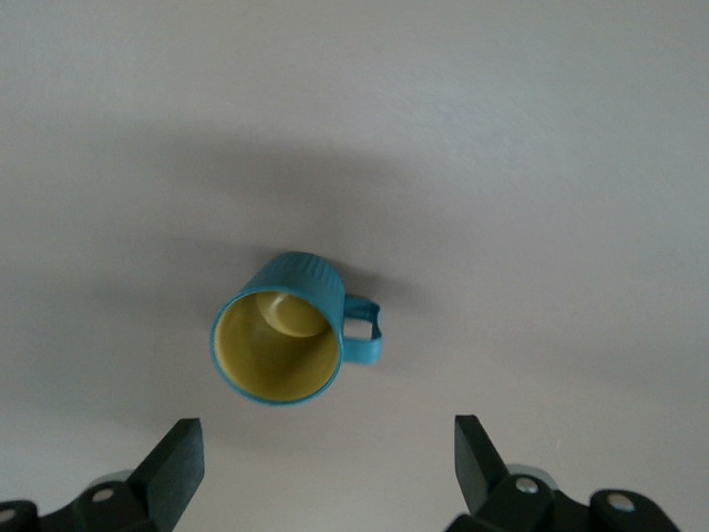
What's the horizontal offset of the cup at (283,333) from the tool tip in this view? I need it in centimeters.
Left: 4.9 centimeters

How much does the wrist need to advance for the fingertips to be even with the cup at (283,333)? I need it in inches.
7.6 inches

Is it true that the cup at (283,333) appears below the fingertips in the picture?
No

